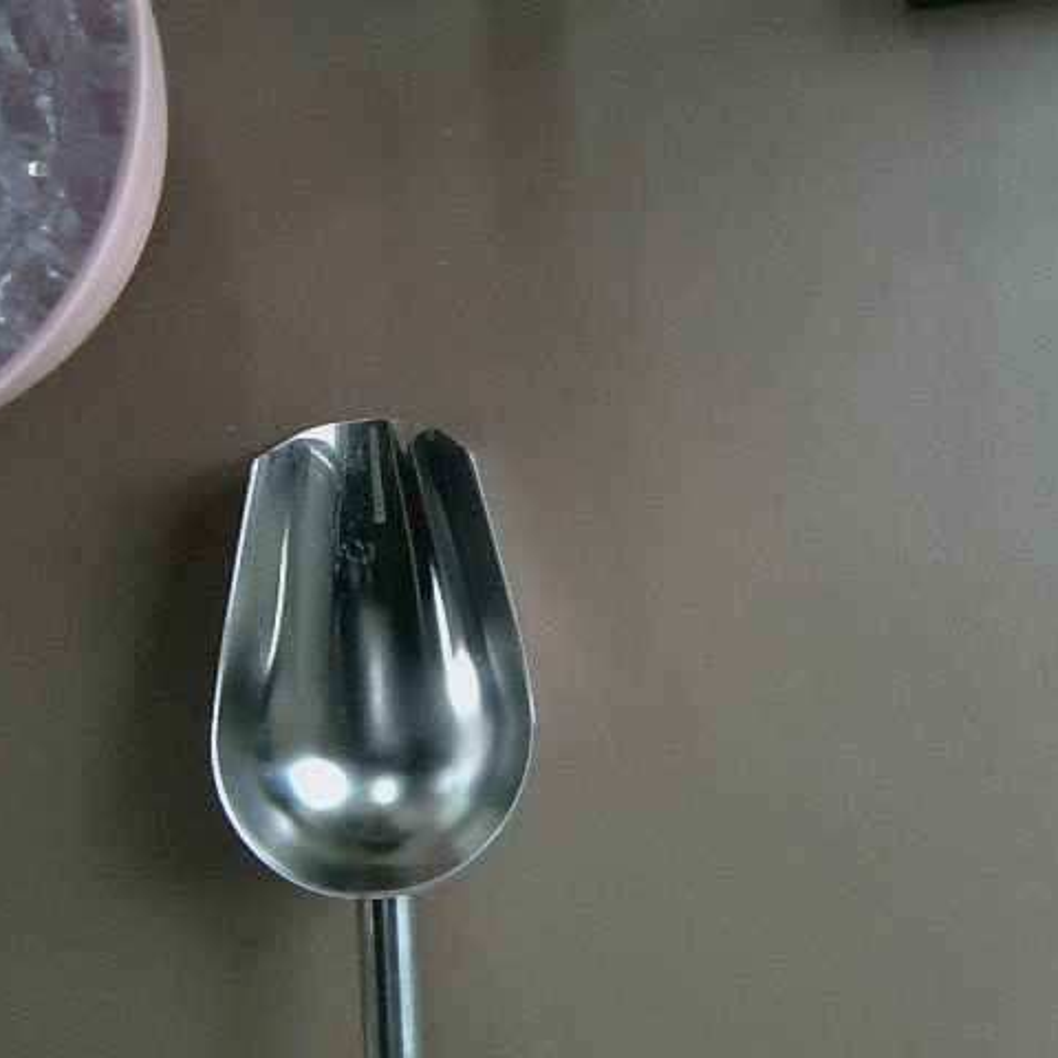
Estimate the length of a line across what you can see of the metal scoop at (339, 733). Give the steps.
Actual size ≈ 9.8 cm
Endpoints: (215, 717), (527, 758)
Size in the image = √((527 - 215)² + (758 - 717)²) = 315 px
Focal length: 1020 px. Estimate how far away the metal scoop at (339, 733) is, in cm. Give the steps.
Depth = focal length · actual size / size in the image = 1020 · 9.8 / 315 = 31.7 cm
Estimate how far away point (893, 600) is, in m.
0.360
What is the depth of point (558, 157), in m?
0.340
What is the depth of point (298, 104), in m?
0.334
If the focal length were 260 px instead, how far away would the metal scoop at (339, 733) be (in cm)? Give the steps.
Depth = focal length · actual size / size in the image = 260 · 9.8 / 315 = 8.1 cm
